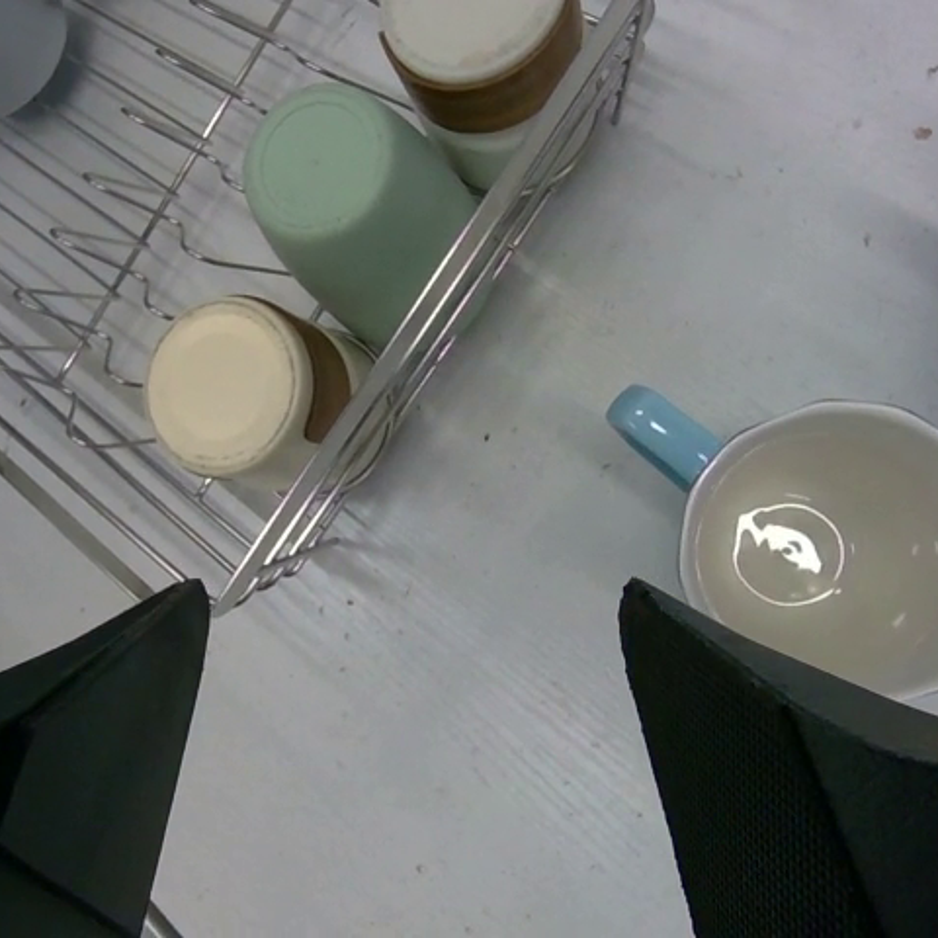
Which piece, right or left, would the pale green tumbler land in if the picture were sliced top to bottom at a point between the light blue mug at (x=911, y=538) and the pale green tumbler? left
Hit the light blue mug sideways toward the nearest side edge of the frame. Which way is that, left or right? right
